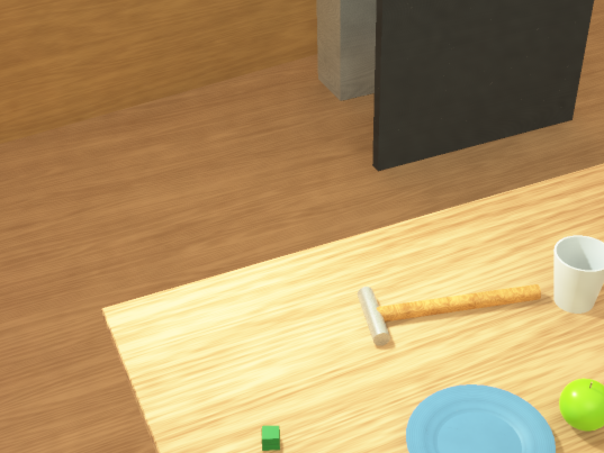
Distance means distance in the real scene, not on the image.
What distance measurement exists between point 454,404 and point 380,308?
209 mm

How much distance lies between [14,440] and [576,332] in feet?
4.732

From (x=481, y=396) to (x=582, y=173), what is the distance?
0.654 m

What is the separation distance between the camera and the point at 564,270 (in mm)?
1324

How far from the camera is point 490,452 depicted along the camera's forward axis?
3.767 ft

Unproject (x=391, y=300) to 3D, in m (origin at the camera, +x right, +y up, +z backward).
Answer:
(0.145, -0.120, -1.408)

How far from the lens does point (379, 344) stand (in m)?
1.323

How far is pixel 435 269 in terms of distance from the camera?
1469 millimetres

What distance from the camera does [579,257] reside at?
1.388 metres

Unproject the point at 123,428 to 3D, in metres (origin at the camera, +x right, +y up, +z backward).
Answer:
(-0.441, -0.501, -2.179)

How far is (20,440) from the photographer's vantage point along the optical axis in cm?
216.2

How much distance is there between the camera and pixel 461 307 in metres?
1.367

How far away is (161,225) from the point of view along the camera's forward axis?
9.410ft

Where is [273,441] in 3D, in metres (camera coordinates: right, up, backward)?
(-0.037, -0.285, -1.159)

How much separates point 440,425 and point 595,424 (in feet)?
0.676

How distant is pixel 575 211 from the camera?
1.591 meters
